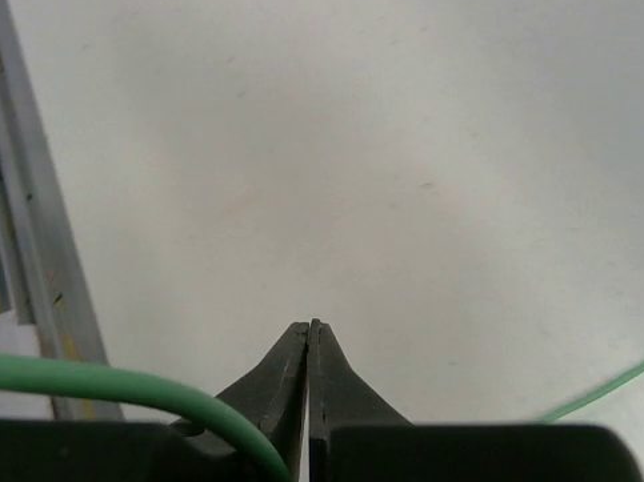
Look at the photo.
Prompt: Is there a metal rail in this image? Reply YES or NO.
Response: YES

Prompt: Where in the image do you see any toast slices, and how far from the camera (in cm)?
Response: No toast slices in this image

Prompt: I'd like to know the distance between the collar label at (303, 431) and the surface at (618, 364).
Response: Not in this picture

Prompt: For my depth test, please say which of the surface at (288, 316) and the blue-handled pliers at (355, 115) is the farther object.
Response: Not in frame

